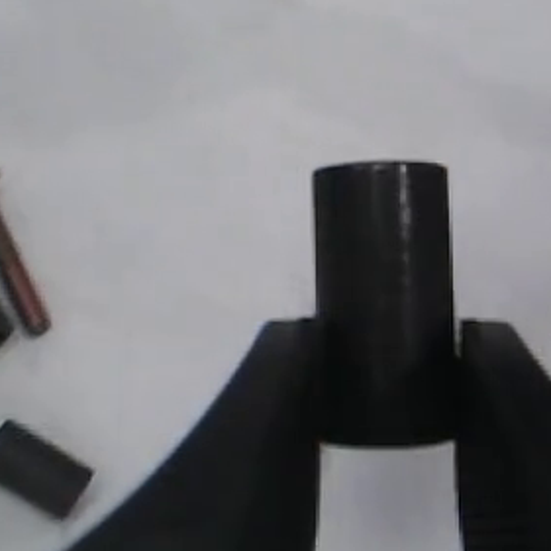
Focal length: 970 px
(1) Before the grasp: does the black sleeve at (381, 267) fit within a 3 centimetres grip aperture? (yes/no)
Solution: Yes.
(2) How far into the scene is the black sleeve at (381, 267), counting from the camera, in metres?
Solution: It's roughly 0.119 metres from the lens.
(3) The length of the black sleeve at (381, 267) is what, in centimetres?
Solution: 3.4 centimetres.
